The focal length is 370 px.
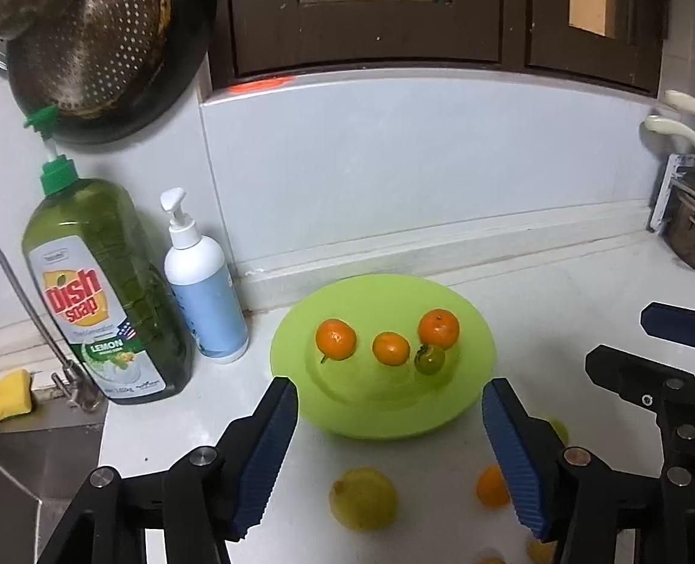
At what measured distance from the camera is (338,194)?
1.329 feet

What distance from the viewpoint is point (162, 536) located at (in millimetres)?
225

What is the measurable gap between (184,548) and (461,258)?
0.47m

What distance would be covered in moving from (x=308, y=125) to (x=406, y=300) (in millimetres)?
223

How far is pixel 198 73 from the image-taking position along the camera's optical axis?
29.6cm

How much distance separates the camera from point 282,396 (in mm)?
108

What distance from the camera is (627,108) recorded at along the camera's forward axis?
1.320ft

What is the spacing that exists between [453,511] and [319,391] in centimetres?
16.0

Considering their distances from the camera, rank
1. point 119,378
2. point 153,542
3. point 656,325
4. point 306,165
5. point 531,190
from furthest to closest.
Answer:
1. point 531,190
2. point 306,165
3. point 119,378
4. point 153,542
5. point 656,325

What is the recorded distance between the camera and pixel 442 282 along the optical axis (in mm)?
464

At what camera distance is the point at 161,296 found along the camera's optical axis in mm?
326

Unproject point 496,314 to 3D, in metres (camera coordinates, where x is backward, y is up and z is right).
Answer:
(-0.408, -0.038, 0.174)

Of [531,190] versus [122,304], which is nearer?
[122,304]

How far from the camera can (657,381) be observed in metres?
0.10

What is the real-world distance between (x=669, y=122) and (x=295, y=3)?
1.867 ft

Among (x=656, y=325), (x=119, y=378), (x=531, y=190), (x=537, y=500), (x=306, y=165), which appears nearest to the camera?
(x=537, y=500)

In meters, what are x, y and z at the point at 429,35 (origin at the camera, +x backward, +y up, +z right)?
(-0.376, 0.306, 0.093)

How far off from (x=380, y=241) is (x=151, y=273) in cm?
26.8

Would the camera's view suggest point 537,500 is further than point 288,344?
No

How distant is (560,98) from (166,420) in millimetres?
595

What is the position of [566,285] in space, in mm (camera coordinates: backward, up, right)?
(-438, -3, 295)

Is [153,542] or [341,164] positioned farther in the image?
[341,164]

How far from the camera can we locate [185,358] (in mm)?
363
